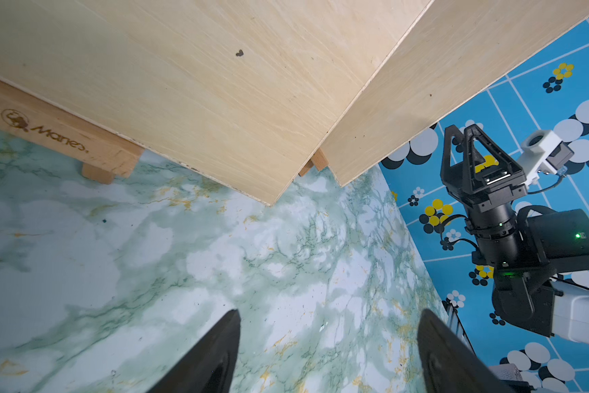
Operator: tool tip to the printed logo at (57, 134), in tool frame
A) 17.4 cm to the right, 5.2 cm up and 8.6 cm forward
B) 17.4 cm to the right, 5.2 cm down and 8.6 cm forward
C) 17.4 cm to the left, 5.2 cm up and 8.6 cm forward
D) 17.4 cm to the left, 5.2 cm down and 8.6 cm forward
Robot: C
